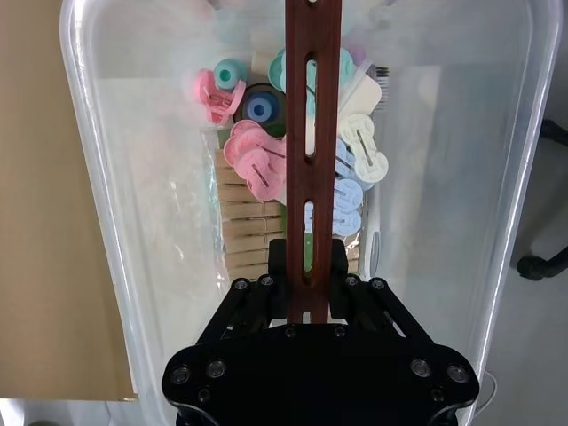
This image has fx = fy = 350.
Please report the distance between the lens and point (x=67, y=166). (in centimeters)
About 35.7 centimeters from the camera.
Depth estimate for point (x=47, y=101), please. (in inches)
It's roughly 13.1 inches from the lens.
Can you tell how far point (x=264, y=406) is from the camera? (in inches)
3.8 inches, roughly.
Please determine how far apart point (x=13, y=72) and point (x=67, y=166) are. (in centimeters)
Somewhere around 9.5 centimeters.
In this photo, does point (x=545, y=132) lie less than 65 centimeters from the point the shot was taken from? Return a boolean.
False
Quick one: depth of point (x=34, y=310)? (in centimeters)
Around 41.4 centimeters.
